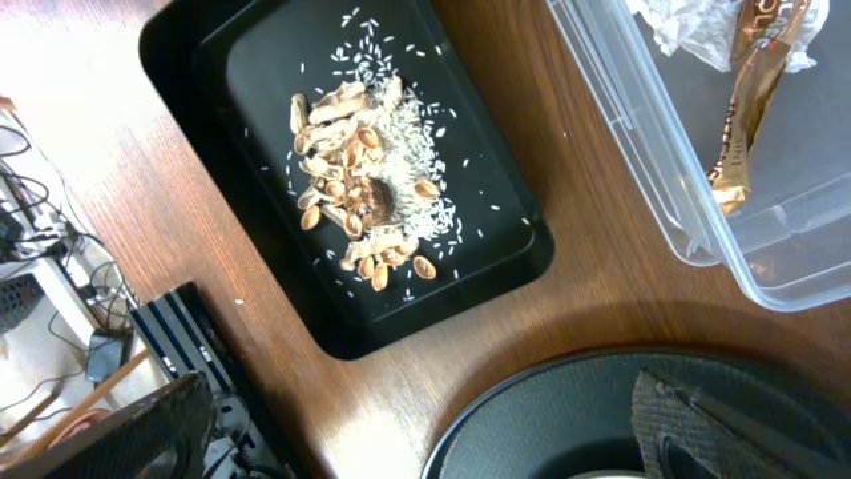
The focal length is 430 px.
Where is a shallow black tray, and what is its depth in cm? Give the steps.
Position in the image: (226, 51)
Endpoints: (232, 206), (467, 79)
Size in the image = sqrt((467 - 232)**2 + (206 - 79)**2) = 267 px
Real size ~ 19.0 cm
Depth = focal length * real size / size in the image = 430 * 19.0 / 267 = 30.6 cm
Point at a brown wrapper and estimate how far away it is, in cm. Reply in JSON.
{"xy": [751, 41], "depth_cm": 23.4}
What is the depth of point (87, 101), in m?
0.344
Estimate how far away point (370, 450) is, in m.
0.392
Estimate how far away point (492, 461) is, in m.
0.369
